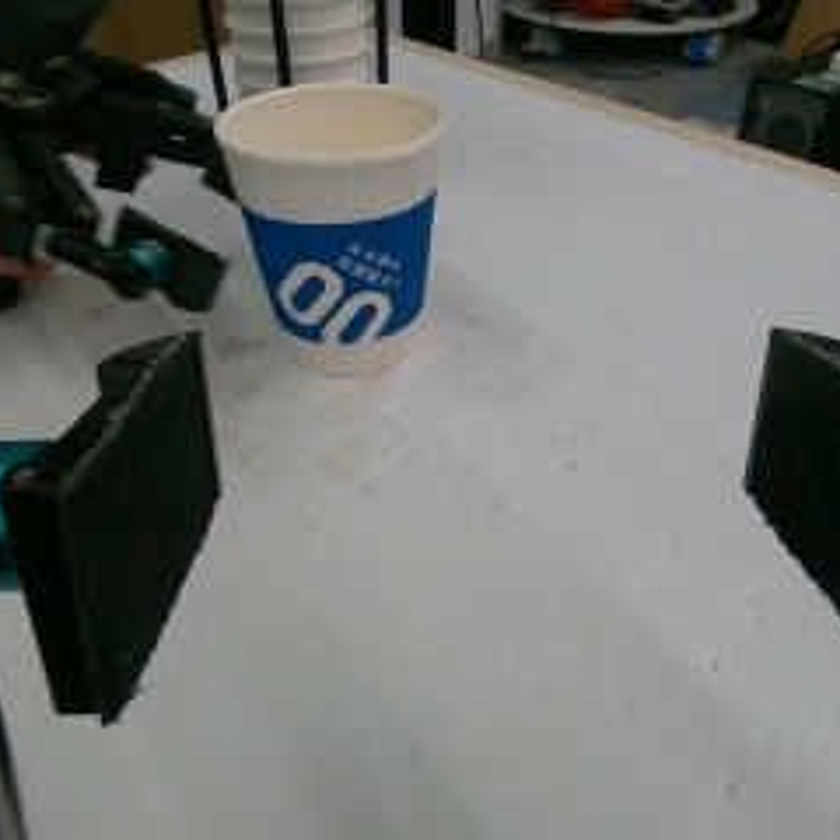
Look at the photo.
**What is the real-world size of the upright blue-banded paper cup located at (337, 225) at its longest?**
About 10.9 cm

**10 cm wide hole, the upright blue-banded paper cup located at (337, 225) pass or not
True or false?**
True

**please estimate depth for the white mat located at (593, 579)**
About 22.4 cm

